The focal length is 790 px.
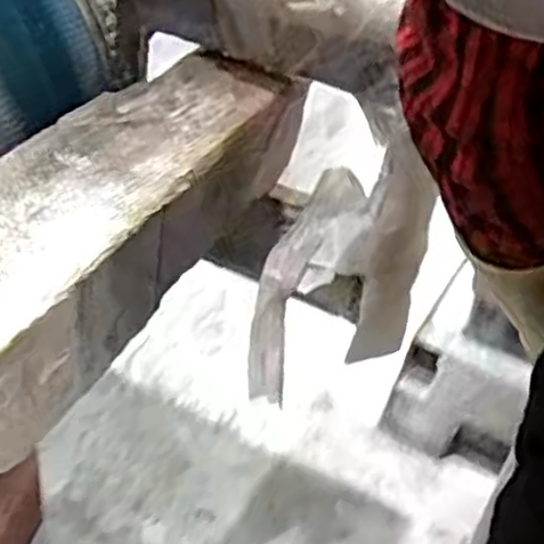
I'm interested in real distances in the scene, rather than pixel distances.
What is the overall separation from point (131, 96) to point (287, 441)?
698 millimetres

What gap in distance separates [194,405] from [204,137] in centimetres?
69.0

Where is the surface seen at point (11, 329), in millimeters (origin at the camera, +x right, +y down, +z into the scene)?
(-115, 25, 337)

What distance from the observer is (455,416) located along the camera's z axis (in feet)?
3.522

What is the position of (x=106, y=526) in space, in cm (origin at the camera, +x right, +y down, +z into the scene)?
(-20.9, 32.3, 95.9)

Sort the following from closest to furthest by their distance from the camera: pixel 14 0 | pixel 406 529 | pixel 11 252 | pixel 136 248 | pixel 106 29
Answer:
pixel 11 252, pixel 136 248, pixel 14 0, pixel 106 29, pixel 406 529

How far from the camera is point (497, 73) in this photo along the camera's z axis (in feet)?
0.921

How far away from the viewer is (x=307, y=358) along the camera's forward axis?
1146 mm

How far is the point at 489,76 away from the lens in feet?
0.932

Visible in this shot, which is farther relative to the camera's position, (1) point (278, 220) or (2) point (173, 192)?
(1) point (278, 220)

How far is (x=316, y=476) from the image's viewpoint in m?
1.070

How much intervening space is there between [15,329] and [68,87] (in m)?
0.246

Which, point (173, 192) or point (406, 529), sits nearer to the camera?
point (173, 192)

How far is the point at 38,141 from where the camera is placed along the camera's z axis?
1.468 feet

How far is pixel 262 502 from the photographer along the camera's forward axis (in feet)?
3.361

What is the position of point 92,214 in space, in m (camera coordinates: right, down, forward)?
(-0.094, -0.030, 0.407)

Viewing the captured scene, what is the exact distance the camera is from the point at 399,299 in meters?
0.582

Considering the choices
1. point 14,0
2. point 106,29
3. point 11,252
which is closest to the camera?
point 11,252

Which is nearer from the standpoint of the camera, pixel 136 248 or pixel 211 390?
pixel 136 248

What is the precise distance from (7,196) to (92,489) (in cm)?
69.2

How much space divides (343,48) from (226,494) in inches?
27.19

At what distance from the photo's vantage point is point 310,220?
0.586m

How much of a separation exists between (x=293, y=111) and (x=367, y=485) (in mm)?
653
